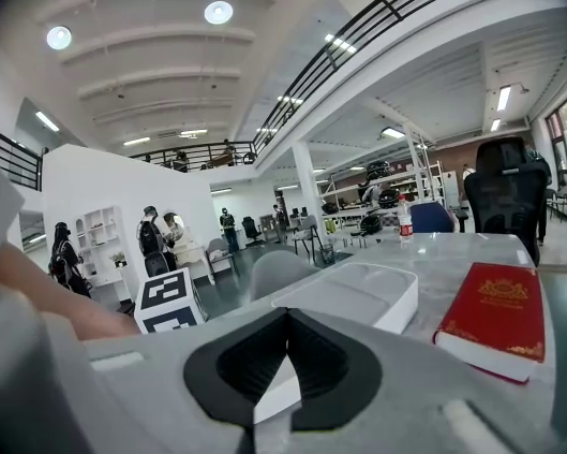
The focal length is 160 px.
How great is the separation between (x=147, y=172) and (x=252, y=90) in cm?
408.1

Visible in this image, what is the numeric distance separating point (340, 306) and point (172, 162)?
6.136m

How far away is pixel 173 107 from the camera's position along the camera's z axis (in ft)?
16.045

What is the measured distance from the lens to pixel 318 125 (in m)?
2.607

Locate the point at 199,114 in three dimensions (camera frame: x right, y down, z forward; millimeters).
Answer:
(-3689, -4915, 5875)

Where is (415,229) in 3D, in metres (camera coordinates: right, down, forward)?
(1.116, 0.015, 1.139)

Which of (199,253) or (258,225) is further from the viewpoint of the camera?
(258,225)

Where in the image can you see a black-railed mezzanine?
(379, 28)

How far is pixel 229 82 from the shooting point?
4645mm

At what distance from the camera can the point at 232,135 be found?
7001 millimetres

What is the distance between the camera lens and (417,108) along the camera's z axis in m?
2.383

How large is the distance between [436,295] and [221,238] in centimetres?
353.6

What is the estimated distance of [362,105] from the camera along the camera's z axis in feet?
7.652

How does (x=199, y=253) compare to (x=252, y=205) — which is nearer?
(x=199, y=253)

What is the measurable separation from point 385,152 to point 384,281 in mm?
2695

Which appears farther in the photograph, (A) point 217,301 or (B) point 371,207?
(B) point 371,207

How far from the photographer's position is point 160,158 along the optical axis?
447.0 cm

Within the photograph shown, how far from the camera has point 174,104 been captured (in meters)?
4.754
